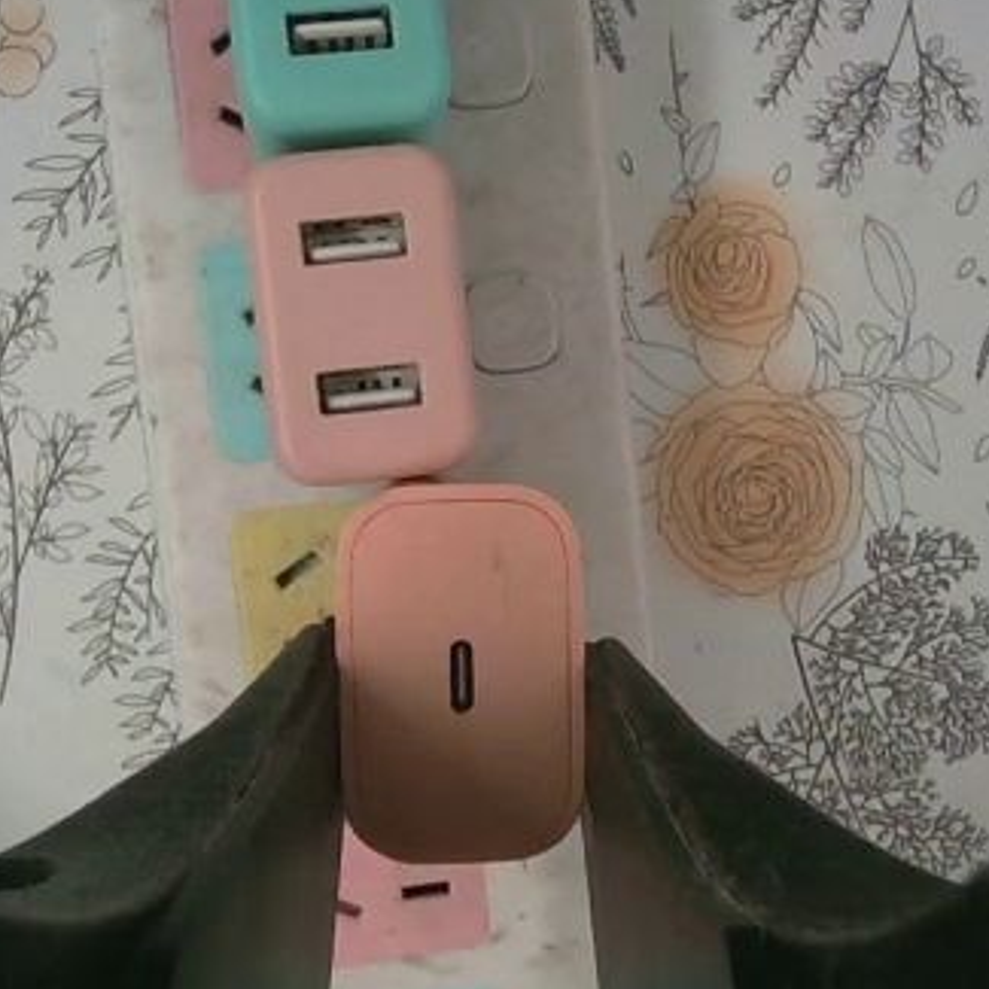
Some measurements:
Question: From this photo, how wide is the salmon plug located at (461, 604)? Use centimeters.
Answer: 2.7

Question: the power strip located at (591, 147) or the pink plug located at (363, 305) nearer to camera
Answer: pink plug

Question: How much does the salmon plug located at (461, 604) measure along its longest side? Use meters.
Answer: 0.043

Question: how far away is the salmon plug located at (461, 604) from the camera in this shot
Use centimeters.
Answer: 13.3

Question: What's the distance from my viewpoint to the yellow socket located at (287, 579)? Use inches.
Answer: 7.5

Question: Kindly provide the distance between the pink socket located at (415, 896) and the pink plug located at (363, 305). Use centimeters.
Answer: 10.2

